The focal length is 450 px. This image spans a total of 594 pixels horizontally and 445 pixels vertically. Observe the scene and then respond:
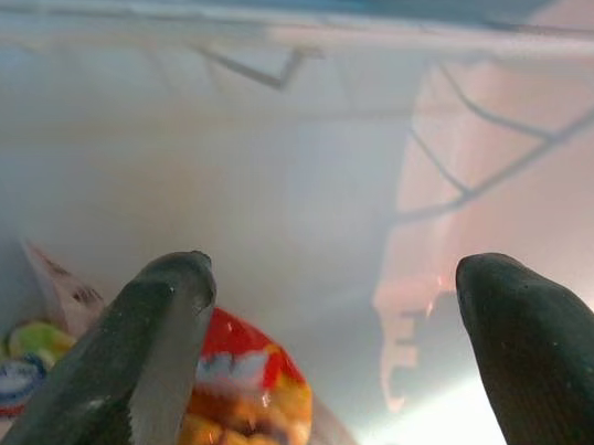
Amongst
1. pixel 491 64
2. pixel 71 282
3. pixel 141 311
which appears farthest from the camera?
pixel 491 64

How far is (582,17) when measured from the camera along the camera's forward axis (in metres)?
0.24

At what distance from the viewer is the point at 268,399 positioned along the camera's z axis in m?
0.15

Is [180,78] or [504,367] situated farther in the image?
[180,78]

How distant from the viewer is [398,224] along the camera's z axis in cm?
32.5

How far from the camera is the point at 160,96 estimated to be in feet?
0.69

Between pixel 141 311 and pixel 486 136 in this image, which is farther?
pixel 486 136

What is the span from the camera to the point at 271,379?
0.16 m

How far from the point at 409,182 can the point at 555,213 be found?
0.308ft

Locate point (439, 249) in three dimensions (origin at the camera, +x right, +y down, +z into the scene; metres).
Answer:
(0.112, 0.021, 0.353)

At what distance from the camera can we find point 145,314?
0.227ft

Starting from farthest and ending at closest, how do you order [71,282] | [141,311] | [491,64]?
[491,64] → [71,282] → [141,311]

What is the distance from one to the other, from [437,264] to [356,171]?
12.1 centimetres

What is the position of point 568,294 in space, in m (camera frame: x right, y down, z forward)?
(0.044, 0.012, 0.072)

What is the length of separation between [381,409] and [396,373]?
0.03 metres

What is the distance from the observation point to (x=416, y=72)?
0.28 meters

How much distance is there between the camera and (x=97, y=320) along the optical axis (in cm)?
7.0

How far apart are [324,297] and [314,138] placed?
0.12m

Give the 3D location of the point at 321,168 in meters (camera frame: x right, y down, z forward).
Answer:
(0.015, -0.033, 0.273)

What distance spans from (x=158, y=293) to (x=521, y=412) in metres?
0.06

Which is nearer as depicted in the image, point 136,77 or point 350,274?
point 136,77

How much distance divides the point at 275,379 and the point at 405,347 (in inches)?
6.41

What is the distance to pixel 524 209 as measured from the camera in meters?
0.30
